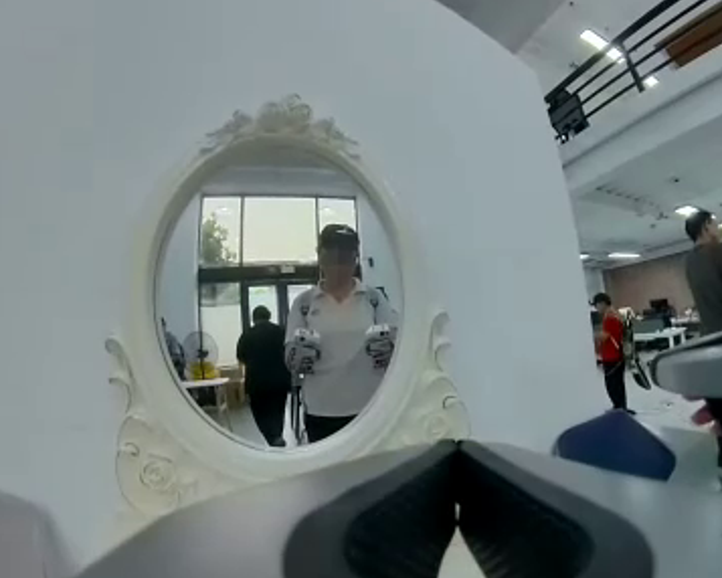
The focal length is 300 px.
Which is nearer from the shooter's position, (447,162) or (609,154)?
(447,162)

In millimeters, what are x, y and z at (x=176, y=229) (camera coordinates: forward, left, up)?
(534, 331, 103)

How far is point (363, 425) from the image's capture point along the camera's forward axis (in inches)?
20.97

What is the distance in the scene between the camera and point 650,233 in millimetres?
3279

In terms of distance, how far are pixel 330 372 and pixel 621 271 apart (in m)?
5.786

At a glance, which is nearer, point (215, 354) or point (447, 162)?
point (215, 354)

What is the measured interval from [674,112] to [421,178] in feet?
8.049

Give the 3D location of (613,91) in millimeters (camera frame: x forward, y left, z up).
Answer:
(1946, -2270, 1964)

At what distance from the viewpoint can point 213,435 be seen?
0.490m

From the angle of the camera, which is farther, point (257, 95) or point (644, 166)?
point (644, 166)

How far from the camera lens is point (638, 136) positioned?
1627 millimetres

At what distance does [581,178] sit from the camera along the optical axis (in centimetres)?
224.4

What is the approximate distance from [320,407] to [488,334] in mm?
375

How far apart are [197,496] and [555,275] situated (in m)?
0.924

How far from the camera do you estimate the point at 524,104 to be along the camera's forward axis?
78.9 cm

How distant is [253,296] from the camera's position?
568 millimetres

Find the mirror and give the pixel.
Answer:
(298, 298)

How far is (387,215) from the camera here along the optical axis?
59.7cm
